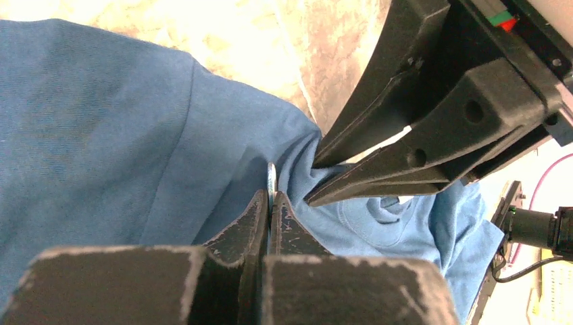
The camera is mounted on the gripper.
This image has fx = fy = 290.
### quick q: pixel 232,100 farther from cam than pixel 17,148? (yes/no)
Yes.

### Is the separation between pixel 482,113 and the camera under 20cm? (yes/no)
Yes.

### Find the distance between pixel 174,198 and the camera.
Close to 14.0cm.

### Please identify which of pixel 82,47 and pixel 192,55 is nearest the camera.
That would be pixel 82,47.

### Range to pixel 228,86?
It's 15.4cm away.

